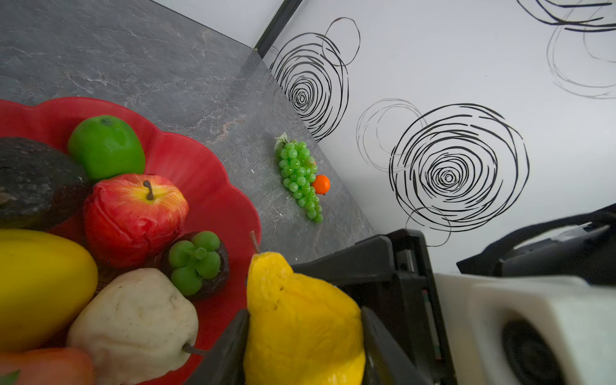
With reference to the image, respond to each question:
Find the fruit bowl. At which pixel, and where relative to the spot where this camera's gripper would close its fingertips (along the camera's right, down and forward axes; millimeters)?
[206, 174], offset (-123, -76, 172)

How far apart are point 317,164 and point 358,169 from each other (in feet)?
0.567

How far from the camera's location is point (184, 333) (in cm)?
13.5

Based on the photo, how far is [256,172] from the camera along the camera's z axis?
0.397 meters

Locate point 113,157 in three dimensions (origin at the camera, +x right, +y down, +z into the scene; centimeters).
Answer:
(-16.0, -3.0, 17.8)

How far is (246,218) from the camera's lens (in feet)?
0.875

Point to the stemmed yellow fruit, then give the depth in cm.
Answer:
[286, 289], 8.8 cm

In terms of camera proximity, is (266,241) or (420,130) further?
(420,130)

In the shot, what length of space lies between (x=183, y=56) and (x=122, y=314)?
445mm

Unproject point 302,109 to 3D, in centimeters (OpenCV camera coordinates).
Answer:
(-1.2, -28.0, 74.5)

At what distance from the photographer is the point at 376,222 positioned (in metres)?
0.718

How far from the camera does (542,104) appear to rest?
48.7 centimetres

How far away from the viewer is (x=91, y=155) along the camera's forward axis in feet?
0.561

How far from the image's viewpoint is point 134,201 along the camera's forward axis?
0.164 m

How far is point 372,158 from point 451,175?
0.220 m

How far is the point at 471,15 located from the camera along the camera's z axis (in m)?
0.505

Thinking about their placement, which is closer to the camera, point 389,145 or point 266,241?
point 266,241

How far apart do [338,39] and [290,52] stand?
0.555ft

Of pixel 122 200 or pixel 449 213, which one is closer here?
pixel 122 200
